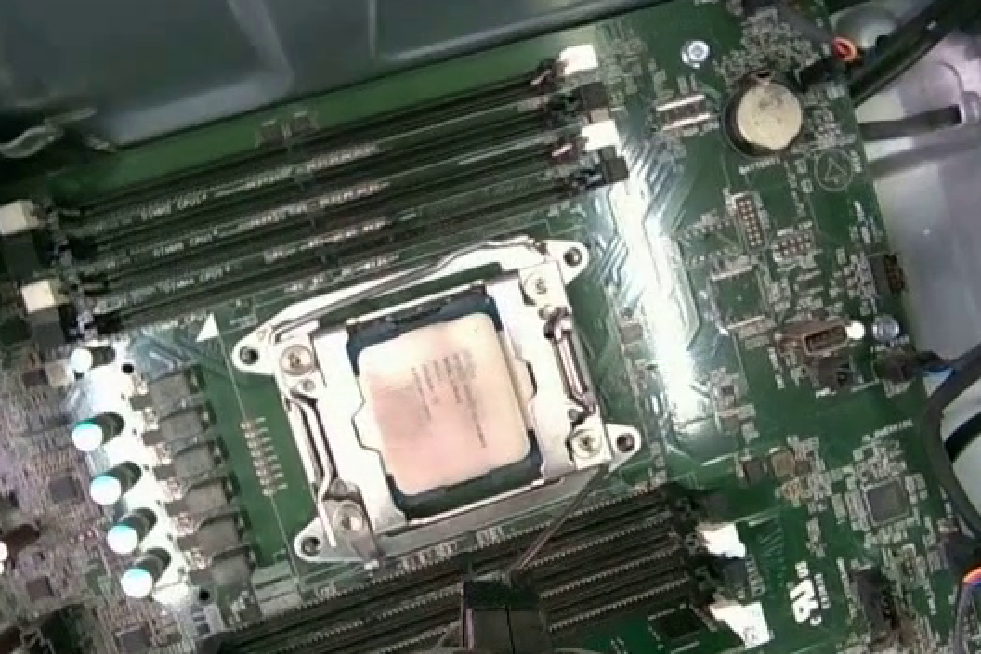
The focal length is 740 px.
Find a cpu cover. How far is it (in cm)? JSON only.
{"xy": [554, 355], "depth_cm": 20.5}
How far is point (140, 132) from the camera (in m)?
0.196
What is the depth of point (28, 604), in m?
0.198
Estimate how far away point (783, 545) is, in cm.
22.1
